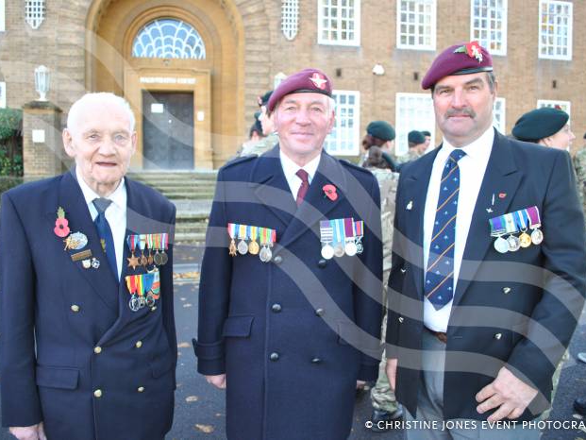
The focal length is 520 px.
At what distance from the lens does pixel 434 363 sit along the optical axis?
242 centimetres

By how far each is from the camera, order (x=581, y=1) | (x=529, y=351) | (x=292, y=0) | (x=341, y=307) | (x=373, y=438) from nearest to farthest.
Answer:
(x=529, y=351) → (x=341, y=307) → (x=373, y=438) → (x=292, y=0) → (x=581, y=1)

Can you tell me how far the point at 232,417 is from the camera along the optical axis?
256 centimetres

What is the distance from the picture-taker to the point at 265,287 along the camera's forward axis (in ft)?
8.20

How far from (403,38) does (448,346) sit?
20.1m

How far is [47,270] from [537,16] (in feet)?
80.0

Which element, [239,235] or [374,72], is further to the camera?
[374,72]

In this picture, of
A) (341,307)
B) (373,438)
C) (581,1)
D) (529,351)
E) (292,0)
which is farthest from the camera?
(581,1)

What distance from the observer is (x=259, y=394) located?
2494 millimetres

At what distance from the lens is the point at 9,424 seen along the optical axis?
2212 millimetres

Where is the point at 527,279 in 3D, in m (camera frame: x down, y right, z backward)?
(0.26, 1.02, -2.27)

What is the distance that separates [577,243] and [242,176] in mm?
1548

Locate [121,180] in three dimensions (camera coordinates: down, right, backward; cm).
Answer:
(-19, -84, -256)

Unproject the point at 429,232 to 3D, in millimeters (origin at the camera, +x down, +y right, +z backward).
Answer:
(60, 641, -2441)

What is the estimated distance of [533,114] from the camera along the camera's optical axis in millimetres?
3796

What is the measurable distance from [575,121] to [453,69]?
23.5 metres

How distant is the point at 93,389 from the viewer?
7.51ft

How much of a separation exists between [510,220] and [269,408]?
1.40m

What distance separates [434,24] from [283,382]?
2094 cm

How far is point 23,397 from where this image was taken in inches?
87.1

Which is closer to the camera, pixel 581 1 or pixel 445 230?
pixel 445 230

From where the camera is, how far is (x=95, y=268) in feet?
7.65

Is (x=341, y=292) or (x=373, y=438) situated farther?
(x=373, y=438)
